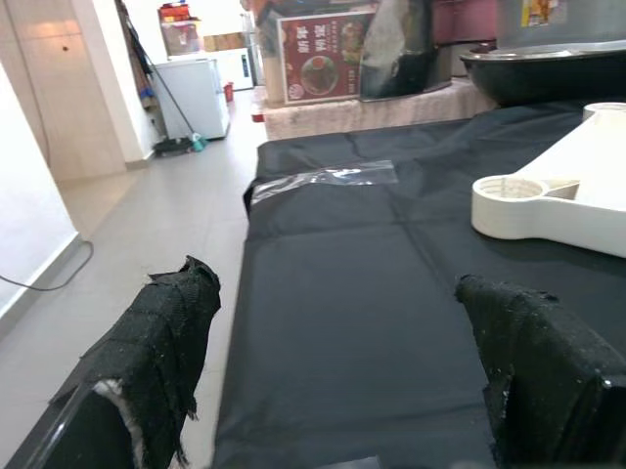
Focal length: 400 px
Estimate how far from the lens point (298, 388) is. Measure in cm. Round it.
20 cm, roughly.
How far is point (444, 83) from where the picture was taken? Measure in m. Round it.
Somewhere near 1.04 m.
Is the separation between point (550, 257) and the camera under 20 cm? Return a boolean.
False
